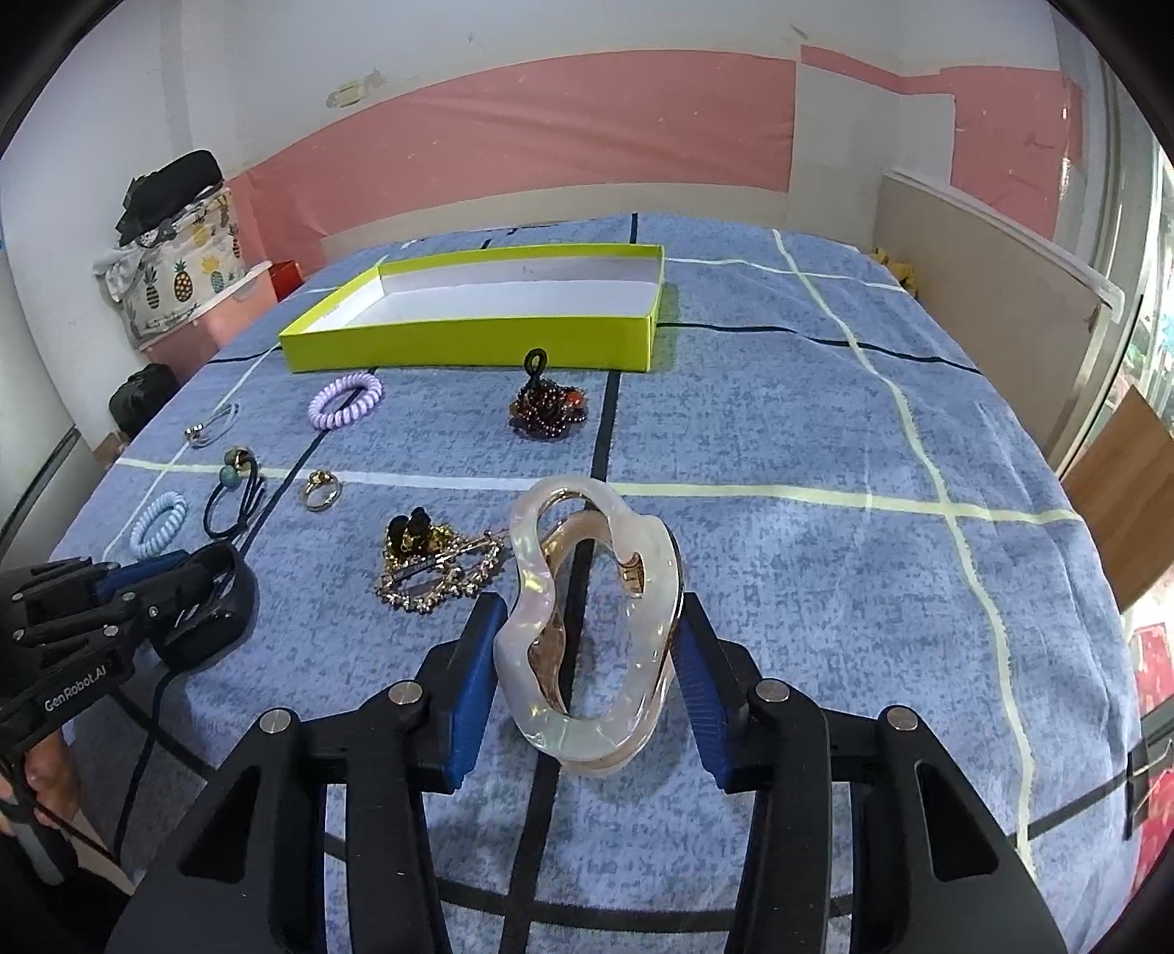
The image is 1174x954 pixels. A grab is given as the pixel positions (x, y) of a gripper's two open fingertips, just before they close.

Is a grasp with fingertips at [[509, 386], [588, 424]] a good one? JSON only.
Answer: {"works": true}

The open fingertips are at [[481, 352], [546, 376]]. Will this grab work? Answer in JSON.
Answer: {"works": false, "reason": "misses"}

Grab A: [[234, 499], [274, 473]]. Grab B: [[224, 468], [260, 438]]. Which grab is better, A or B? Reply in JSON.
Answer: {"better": "A", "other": "slips"}

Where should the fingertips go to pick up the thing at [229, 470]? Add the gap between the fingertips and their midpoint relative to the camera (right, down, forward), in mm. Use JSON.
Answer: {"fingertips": [[236, 485], [274, 451]], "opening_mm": 30, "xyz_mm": [-183, -14, 203]}

